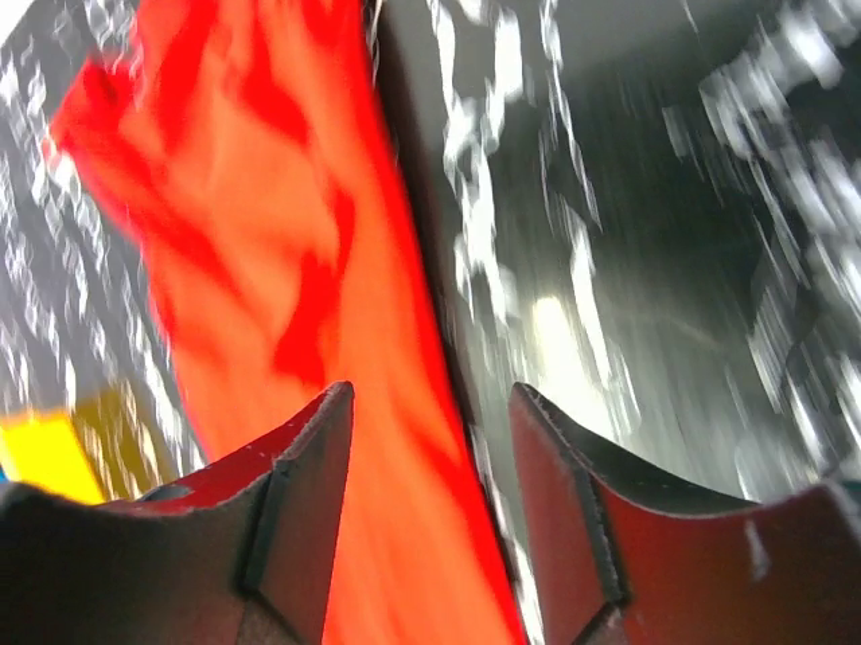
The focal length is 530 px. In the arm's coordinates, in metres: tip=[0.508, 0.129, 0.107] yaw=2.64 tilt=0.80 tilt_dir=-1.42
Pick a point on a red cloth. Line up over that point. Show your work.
Red cloth: at (249, 174)
Where the gripper would land: (546, 326)
Gap right in the picture ≈ -0.171 m
Gap up in the picture ≈ 0.066 m
Picture right, in the arm's axes = (cos(yaw), sin(yaw)) = (cos(2.64), sin(2.64)) = (-0.877, 0.481)
Picture up, in the arm's axes = (-sin(yaw), cos(yaw)) = (-0.481, -0.877)
Move = gap right × picture right + gap up × picture up = -0.171 × (-0.877, 0.481) + 0.066 × (-0.481, -0.877) = (0.118, -0.140) m
Target = tip + move = (0.508, 0.129) + (0.118, -0.140) = (0.626, -0.011) m
Distance to move = √(0.118² + (-0.140)²) = 0.183 m
Lined up to begin with (within 0.02 m)? 0.183 ≥ 0.02, so no
